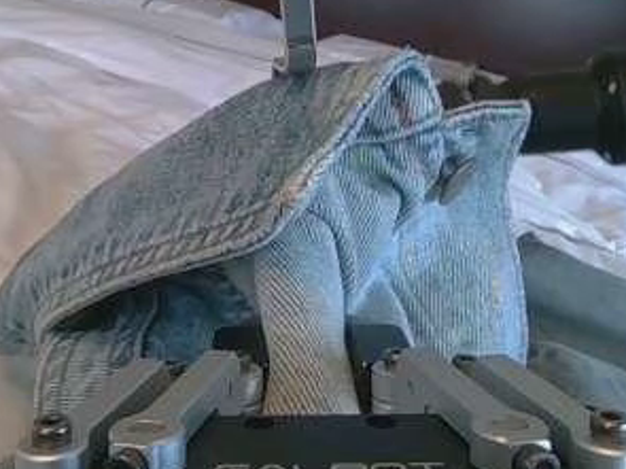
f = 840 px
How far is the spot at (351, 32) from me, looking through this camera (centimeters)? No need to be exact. 209
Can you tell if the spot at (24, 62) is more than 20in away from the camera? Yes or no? yes
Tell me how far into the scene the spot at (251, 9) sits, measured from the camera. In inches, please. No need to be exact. 79
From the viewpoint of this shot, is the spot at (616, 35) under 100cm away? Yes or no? no
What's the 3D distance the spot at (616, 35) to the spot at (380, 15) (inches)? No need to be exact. 22
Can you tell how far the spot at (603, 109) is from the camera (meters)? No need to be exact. 0.47
